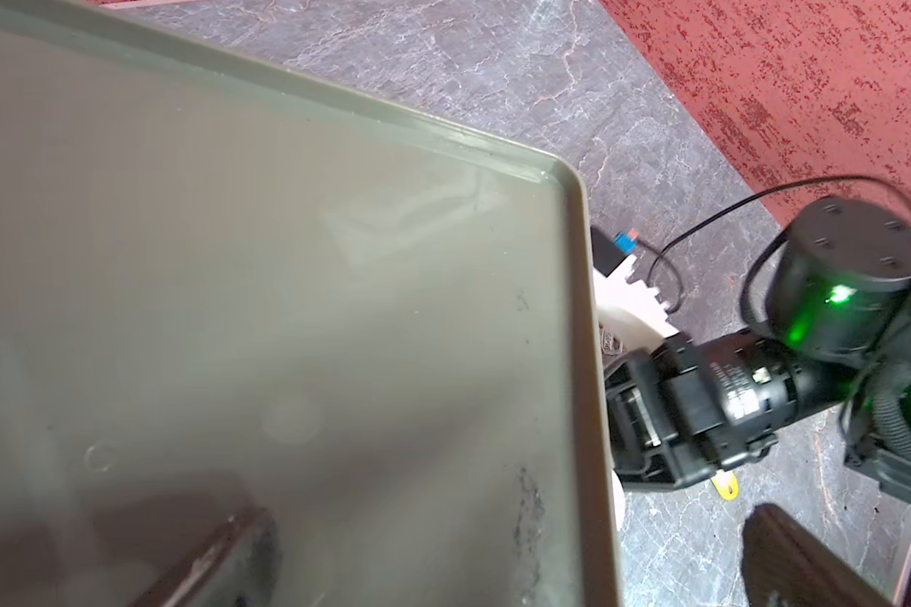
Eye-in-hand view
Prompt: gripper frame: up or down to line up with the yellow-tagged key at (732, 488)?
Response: The gripper should go down.

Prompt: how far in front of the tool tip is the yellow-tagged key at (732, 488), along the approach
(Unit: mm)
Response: The yellow-tagged key at (732, 488) is 211 mm ahead.

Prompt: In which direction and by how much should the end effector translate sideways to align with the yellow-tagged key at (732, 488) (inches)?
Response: Should be 7.2 in to the right.

